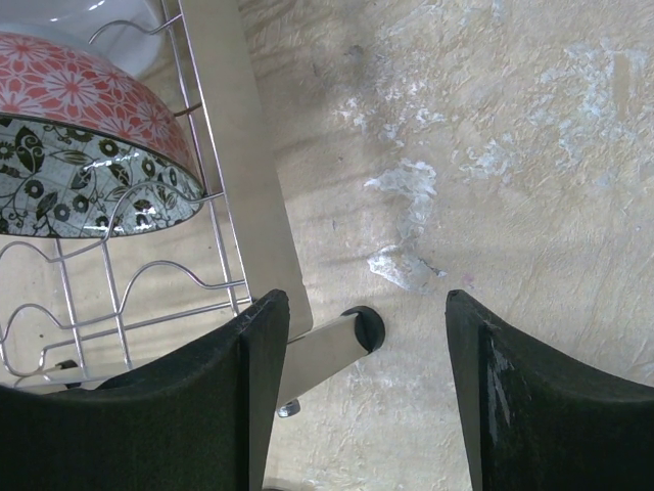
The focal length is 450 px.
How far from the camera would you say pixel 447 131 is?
184mm

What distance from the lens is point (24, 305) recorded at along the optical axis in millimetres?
381

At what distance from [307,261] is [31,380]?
1.000 ft

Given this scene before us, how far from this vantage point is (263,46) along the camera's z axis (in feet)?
0.76

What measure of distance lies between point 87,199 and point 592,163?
0.745 ft

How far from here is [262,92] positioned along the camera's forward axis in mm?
233

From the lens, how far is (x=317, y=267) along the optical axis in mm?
226

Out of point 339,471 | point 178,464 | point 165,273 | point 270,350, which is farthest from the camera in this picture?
point 165,273

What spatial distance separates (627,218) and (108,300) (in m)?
0.31

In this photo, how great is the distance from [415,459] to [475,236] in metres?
0.11

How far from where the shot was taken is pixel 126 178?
0.750 ft

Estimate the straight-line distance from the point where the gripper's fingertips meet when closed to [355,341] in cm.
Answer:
5.7

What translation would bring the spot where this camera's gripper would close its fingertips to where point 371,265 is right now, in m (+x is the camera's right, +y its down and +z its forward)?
(0.008, -0.008, 0.060)

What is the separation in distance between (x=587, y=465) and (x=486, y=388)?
0.04 m

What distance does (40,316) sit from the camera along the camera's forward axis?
0.37 m

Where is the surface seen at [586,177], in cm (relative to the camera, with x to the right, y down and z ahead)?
(9.7, -2.5, 15.7)

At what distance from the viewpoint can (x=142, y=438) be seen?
0.06m

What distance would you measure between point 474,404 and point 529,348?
2.3 cm

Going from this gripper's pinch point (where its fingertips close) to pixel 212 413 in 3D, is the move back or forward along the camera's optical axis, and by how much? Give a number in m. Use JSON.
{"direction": "back", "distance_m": 0.068}

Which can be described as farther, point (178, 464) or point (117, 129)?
point (117, 129)

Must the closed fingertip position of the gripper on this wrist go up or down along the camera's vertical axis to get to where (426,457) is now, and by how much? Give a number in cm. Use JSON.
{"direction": "down", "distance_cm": 8.2}

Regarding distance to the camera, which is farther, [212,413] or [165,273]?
[165,273]

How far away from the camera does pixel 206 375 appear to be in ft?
0.27

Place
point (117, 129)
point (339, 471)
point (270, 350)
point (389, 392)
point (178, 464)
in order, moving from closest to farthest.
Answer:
point (178, 464), point (270, 350), point (117, 129), point (389, 392), point (339, 471)

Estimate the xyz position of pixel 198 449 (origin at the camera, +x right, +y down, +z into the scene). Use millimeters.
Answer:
(-21, 34, 75)

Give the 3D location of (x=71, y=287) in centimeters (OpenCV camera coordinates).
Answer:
(-18.7, 3.1, 34.4)

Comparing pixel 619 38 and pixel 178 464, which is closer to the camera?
pixel 178 464
